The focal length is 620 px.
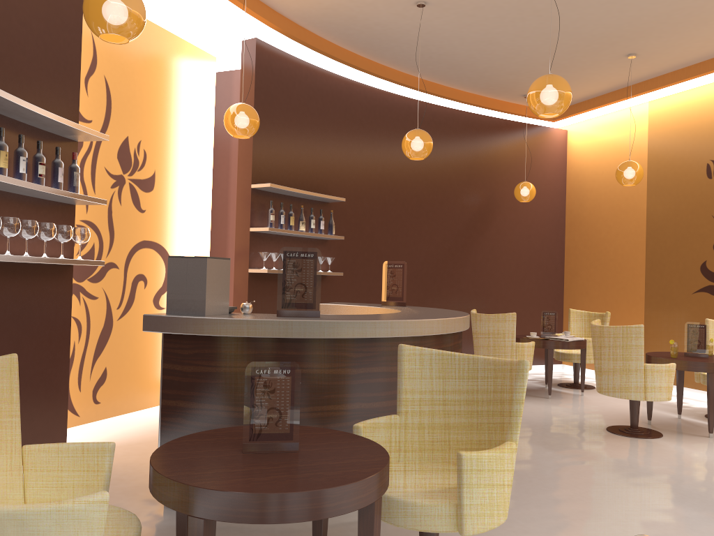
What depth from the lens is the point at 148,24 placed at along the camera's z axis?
6019 mm

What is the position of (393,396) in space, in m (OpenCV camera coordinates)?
(0.22, 0.77, 3.70)

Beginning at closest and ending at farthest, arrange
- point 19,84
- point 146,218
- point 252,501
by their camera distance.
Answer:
1. point 252,501
2. point 19,84
3. point 146,218

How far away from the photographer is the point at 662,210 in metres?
8.18

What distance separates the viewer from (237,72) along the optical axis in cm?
739

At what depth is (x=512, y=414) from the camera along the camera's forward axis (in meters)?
2.60

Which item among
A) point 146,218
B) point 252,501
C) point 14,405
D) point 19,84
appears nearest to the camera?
point 252,501

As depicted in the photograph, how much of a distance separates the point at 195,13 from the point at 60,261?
130 inches

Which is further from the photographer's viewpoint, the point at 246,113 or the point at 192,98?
the point at 192,98

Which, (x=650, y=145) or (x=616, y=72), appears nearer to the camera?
(x=616, y=72)

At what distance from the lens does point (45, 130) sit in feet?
13.2

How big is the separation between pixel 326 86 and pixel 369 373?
4.65m

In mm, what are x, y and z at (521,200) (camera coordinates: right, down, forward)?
(2308, -942, 8656)

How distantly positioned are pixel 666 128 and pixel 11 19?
7.61 metres

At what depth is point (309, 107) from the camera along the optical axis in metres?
7.10

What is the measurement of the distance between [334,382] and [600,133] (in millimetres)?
7292

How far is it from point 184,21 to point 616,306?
6.73m

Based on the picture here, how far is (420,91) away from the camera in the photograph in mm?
8200

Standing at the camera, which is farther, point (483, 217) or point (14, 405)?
point (483, 217)

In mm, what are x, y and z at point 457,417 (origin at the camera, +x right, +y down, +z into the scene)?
(486, 722, 2985)

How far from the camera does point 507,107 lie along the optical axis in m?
9.06

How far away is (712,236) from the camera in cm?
752

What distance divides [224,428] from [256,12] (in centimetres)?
457
